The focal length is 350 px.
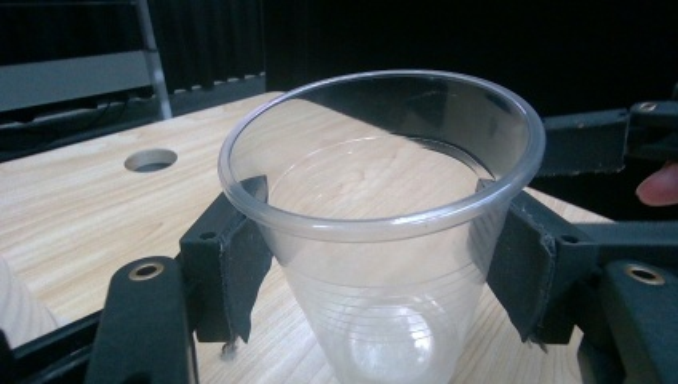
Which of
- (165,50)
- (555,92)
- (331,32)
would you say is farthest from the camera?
(165,50)

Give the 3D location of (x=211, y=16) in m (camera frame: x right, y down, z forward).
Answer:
(-0.790, -1.090, 2.142)

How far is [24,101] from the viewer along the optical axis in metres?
1.275

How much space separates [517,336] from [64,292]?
28.7 cm

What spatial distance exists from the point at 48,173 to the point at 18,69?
4.299 feet

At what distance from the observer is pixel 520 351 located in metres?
0.207

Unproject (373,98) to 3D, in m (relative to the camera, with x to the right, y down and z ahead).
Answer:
(0.010, -0.026, 0.098)

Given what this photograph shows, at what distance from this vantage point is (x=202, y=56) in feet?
7.209

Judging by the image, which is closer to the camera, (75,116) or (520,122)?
(520,122)

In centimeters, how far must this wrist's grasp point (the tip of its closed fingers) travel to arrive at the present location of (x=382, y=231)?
5.9

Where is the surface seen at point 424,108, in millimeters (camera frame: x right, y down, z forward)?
(24, -24, 97)

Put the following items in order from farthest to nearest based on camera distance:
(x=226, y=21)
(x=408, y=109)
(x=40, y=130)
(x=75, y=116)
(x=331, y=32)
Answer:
(x=226, y=21)
(x=75, y=116)
(x=40, y=130)
(x=331, y=32)
(x=408, y=109)

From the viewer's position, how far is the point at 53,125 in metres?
1.665

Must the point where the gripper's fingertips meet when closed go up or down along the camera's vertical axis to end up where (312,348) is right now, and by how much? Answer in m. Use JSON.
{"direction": "down", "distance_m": 0.082}

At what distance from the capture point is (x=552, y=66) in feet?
2.067

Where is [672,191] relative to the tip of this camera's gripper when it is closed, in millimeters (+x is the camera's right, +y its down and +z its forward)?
(118, -8, 19)

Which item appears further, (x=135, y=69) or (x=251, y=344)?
(x=135, y=69)

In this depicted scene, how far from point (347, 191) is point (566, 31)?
68.4cm

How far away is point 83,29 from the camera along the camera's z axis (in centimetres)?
157.6

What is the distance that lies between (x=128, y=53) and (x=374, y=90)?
1.732 meters

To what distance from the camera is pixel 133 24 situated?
5.624ft

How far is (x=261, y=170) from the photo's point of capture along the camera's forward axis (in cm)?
9.2

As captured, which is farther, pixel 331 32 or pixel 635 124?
pixel 331 32

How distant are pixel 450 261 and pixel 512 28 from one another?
29.63 inches

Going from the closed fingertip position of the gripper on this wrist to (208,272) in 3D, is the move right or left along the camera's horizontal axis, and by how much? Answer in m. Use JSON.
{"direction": "left", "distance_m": 0.037}

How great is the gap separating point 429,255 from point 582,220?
337 mm

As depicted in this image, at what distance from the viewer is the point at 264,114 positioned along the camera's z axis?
0.297 feet
